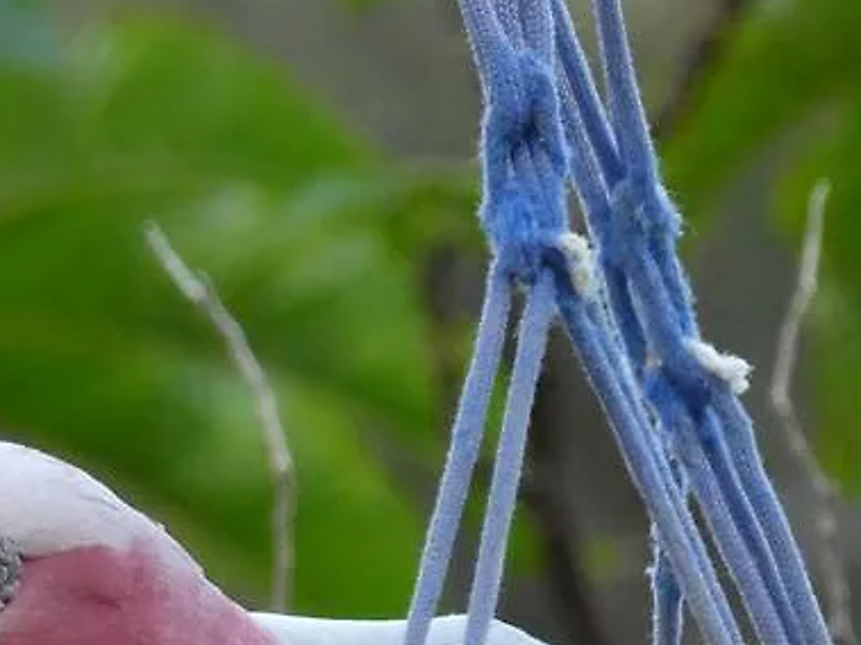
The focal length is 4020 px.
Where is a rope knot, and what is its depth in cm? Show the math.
Position in the image: (525, 171)
Edge pixels: (523, 51), (528, 285)
Size in pixels = sqrt((528 - 523)^2 + (285 - 51)^2) = 234 px
Actual size: about 4.6 cm
Distance from the camera = focal length * actual size / size in pixels = 4020 * 4.6 / 234 = 79.0 cm
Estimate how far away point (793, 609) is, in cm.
82.4
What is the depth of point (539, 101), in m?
0.791
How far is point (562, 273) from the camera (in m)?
0.783
